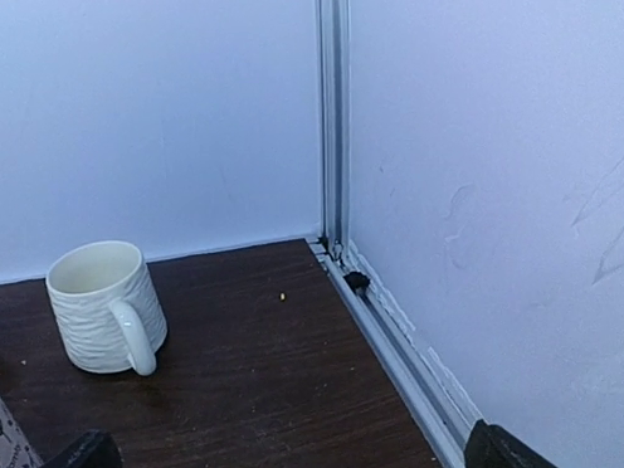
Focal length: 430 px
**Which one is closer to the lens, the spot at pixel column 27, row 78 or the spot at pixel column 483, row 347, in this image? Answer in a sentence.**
The closer one is the spot at pixel column 483, row 347.

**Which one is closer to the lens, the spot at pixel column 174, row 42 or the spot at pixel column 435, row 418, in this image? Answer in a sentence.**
The closer one is the spot at pixel column 435, row 418.

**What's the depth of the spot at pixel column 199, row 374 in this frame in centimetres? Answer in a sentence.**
The depth is 34.0 cm.

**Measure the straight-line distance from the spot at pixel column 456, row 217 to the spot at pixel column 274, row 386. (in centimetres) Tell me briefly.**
approx 20.0 cm

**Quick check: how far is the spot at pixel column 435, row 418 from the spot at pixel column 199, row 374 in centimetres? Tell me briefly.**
Just about 19.7 cm.

